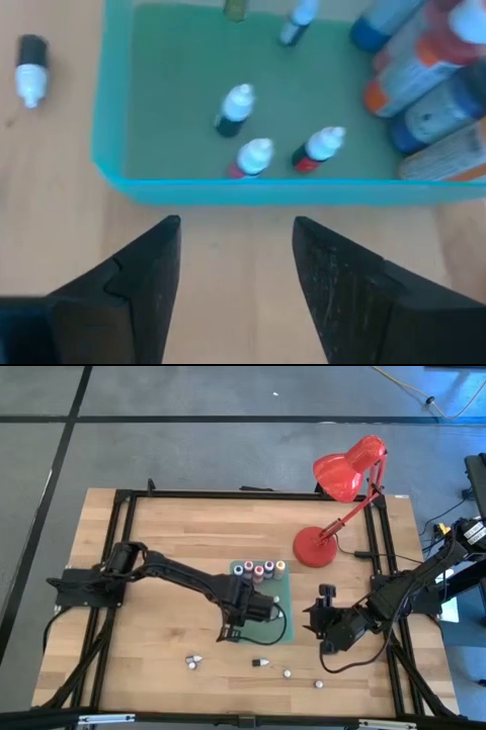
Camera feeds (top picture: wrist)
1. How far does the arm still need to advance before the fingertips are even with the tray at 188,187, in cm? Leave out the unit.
5.0
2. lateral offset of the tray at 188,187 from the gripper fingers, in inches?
0.8 left
